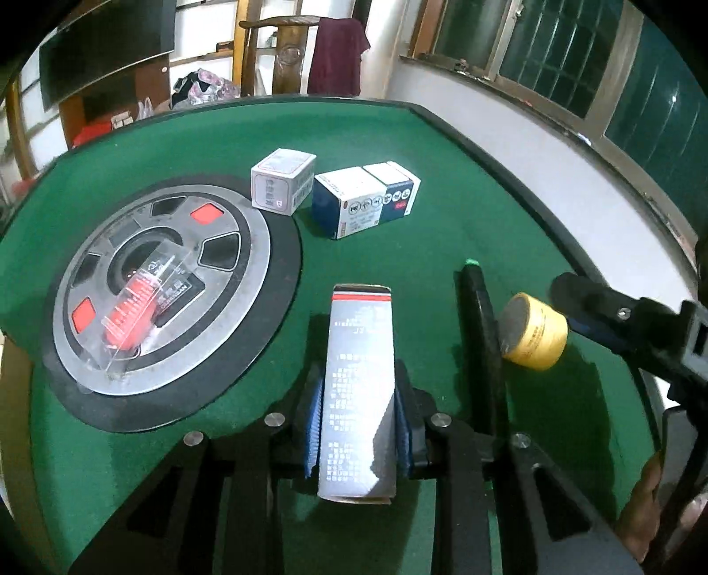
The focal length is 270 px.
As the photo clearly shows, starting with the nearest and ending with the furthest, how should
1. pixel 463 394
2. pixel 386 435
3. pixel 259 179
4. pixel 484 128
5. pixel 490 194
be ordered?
pixel 386 435 → pixel 463 394 → pixel 259 179 → pixel 490 194 → pixel 484 128

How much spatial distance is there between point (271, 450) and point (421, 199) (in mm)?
246

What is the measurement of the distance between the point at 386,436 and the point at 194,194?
0.242m

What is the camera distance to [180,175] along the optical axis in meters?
0.222

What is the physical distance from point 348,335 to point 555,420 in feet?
0.509

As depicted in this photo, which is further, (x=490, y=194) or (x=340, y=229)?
(x=490, y=194)

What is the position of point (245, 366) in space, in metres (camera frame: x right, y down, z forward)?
(-0.056, 0.034, 0.130)

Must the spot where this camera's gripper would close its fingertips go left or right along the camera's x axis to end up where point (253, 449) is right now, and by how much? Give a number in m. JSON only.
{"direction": "left", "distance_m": 0.027}

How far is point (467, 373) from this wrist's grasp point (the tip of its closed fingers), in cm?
7.0

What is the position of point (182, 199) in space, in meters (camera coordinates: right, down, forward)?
(-0.154, -0.091, 0.198)

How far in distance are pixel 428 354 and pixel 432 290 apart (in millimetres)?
49

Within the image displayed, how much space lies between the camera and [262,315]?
149 millimetres

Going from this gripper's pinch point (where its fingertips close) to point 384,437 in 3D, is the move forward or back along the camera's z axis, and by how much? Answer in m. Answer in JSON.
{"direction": "back", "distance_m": 0.043}

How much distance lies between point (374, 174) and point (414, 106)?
464mm

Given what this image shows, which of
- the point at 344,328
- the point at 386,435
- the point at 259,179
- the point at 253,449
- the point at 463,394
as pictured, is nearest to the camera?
the point at 253,449

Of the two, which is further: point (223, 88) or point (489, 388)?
point (223, 88)

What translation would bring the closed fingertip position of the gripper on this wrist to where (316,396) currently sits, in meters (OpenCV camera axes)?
(-0.013, -0.001, -0.040)

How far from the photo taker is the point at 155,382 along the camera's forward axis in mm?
113

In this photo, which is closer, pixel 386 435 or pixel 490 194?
pixel 386 435

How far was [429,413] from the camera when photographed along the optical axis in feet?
0.268

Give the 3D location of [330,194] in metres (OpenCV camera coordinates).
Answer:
(-0.016, -0.072, 0.175)

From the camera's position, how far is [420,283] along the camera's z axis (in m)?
0.182

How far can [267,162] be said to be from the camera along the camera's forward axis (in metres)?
0.184

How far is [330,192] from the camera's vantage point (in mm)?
174

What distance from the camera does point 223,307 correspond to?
146 mm

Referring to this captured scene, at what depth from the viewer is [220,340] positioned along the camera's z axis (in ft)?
0.443

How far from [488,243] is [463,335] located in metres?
0.111
